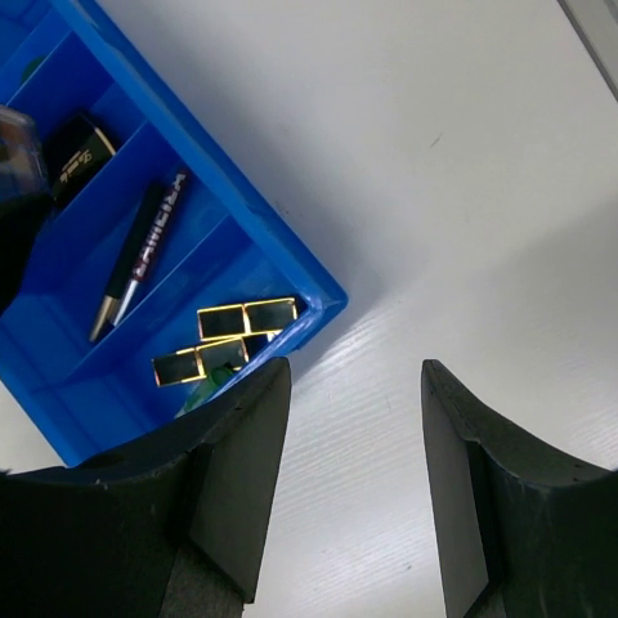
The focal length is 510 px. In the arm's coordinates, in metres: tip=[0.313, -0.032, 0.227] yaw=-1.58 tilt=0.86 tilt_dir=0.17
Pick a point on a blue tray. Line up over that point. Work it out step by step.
Blue tray: at (92, 398)
Spot straight below the gripper: (426, 325)
Error right in the image ~ -0.232 m
Error up in the image ~ -0.053 m
Image right, in the arm's axes = (cos(yaw), sin(yaw)) = (cos(-1.58), sin(-1.58)) = (-0.009, -1.000)
Image up, in the arm's axes = (-sin(yaw), cos(yaw)) = (1.000, -0.009)
Move = error right * image right + error up * image up = -0.232 * (-0.009, -1.000) + (-0.053) * (1.000, -0.009) = (-0.051, 0.232) m
Goal = tip + move = (0.313, -0.032) + (-0.051, 0.232) = (0.262, 0.200) m
Length of the move = sqrt((-0.051)**2 + 0.232**2) = 0.238 m
Already lined up (within 0.02 m)? 0.238 >= 0.02, so no
